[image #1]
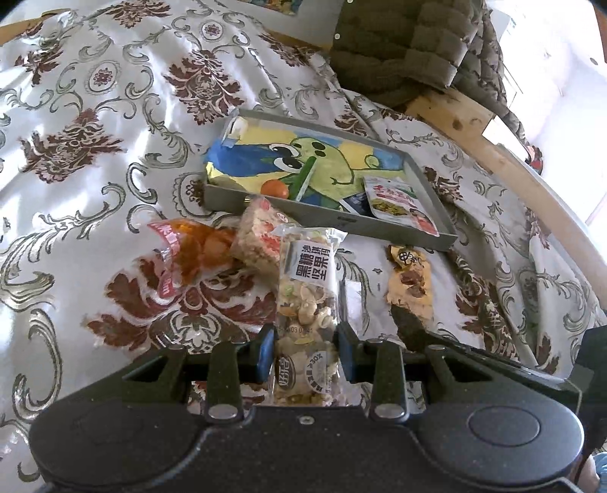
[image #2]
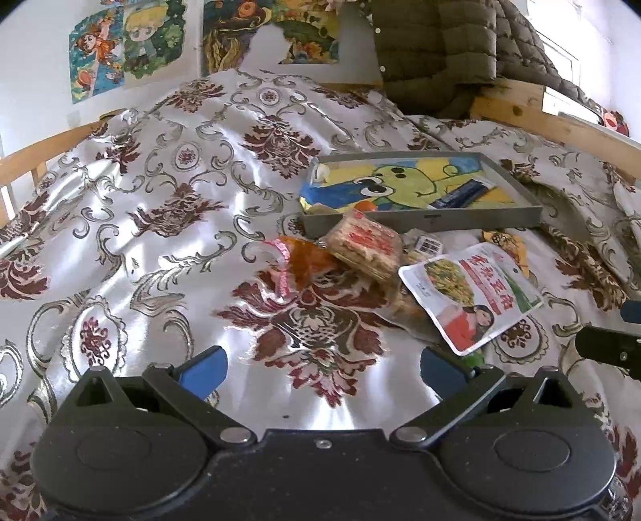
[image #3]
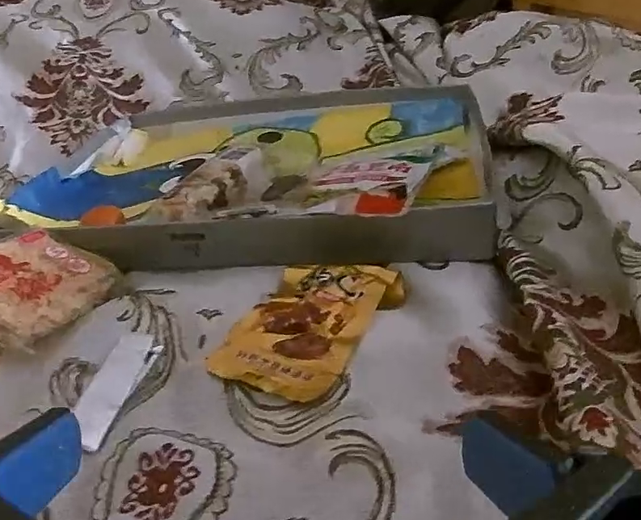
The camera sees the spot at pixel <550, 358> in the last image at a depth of 23.3 cm.
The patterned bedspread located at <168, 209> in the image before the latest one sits 44.5 cm from the camera.
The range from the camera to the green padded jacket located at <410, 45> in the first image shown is 58.3 cm.
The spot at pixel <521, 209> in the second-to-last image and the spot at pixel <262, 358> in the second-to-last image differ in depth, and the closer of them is the spot at pixel <262, 358> in the second-to-last image.
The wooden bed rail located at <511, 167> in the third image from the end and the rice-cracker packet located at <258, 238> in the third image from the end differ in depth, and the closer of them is the rice-cracker packet.
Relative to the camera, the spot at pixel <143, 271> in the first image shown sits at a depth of 19.0 cm.
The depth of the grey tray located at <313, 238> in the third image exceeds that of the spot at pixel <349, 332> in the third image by 6.0 cm.
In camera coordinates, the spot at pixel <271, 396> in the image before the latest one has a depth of 18.7 cm.
